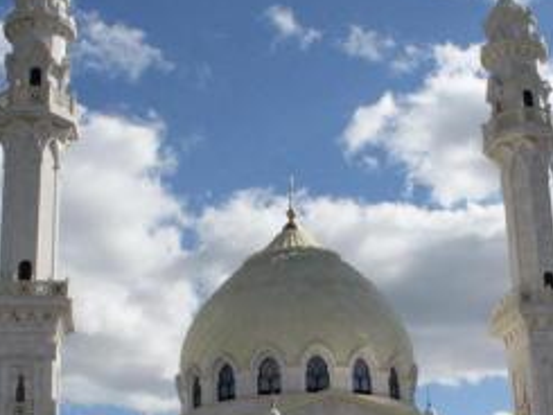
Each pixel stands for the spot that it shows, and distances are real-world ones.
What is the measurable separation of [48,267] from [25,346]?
10.4 ft

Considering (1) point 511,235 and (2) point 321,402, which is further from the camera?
(1) point 511,235

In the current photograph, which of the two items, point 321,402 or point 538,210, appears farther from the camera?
point 538,210

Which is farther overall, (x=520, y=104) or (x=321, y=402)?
(x=520, y=104)

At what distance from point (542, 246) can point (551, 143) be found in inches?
183

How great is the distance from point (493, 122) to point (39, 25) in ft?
61.9

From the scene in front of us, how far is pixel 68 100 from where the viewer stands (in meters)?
44.9

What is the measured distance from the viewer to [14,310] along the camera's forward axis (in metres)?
40.1

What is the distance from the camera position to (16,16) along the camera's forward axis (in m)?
45.6

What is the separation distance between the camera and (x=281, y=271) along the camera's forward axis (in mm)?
43197

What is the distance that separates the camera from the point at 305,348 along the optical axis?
1594 inches

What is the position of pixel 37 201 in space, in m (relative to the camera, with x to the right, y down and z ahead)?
(-8.92, -0.18, 42.32)

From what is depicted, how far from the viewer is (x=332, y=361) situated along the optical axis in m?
40.6

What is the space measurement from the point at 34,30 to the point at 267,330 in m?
15.4

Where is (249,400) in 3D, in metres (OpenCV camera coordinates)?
(-0.98, 6.95, 40.10)

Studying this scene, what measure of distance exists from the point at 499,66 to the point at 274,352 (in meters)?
17.0

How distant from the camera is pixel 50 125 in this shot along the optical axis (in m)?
43.6

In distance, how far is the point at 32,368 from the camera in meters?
39.9

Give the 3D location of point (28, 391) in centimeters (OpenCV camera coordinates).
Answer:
(-880, 654, 3977)

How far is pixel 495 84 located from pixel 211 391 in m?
18.4

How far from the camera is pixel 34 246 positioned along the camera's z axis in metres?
41.6
